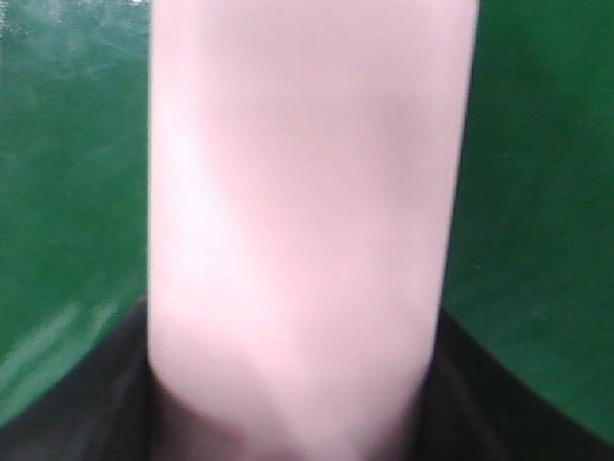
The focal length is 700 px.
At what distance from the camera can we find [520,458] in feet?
0.24

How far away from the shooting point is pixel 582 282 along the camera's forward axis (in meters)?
0.24

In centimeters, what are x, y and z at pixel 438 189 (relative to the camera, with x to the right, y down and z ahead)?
(1.8, -0.6, 9.4)

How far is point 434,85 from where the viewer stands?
0.285 feet

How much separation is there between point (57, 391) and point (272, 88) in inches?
1.77

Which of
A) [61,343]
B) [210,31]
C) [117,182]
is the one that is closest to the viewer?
[210,31]

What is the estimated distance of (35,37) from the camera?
0.21m

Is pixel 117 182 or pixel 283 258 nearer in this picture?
pixel 283 258

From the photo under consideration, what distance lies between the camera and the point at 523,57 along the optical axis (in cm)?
21.0

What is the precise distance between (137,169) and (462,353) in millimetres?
151

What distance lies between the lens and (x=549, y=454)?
74 mm

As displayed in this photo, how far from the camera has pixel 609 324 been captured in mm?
243

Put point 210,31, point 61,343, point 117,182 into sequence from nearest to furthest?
point 210,31, point 117,182, point 61,343

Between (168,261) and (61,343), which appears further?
(61,343)

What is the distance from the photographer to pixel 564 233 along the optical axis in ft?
0.76

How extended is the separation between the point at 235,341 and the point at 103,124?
0.475 feet

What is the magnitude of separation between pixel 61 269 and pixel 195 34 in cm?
17.4

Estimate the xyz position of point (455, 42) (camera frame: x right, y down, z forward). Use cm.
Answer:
(1.8, -2.3, 8.6)

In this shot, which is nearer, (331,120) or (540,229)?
(331,120)

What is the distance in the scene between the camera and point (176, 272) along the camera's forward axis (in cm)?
9.3

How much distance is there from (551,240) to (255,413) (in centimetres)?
16.2

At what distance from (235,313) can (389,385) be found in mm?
24

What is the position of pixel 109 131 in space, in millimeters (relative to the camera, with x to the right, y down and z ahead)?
(-63, -31, 218)
